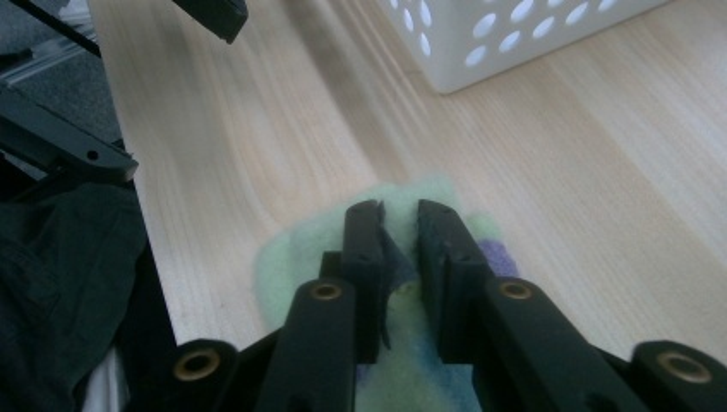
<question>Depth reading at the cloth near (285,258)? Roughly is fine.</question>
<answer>152mm</answer>
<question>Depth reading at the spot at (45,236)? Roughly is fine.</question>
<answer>273mm</answer>
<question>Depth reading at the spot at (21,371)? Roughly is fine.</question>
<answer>215mm</answer>
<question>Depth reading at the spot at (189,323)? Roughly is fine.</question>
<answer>148mm</answer>
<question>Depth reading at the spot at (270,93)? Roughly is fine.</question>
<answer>180mm</answer>
